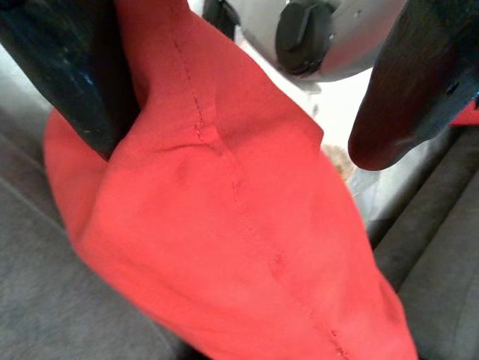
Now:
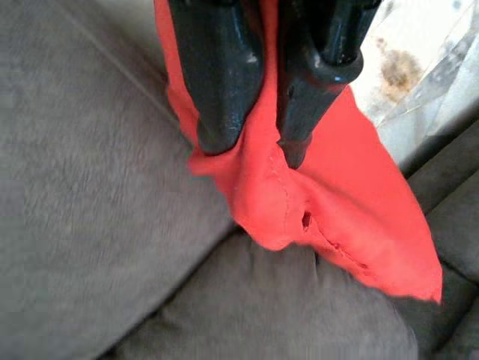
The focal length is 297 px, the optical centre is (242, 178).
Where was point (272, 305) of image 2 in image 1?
out of view
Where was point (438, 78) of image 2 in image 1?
hidden
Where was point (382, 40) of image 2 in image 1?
hidden
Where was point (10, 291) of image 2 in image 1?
out of view
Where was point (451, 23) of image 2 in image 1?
hidden
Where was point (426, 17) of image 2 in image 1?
[347, 117]
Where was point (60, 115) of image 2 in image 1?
out of view
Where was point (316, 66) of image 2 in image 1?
moved
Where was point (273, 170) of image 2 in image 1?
moved
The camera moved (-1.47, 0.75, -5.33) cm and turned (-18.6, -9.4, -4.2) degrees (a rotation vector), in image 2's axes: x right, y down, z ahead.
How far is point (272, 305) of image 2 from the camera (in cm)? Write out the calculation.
Match in image 1: out of view, so can't triangulate
Estimated depth ≈ 23.7 cm
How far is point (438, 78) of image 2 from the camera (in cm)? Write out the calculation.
Match in image 1: hidden, so can't triangulate
Estimated depth ≈ 89.6 cm
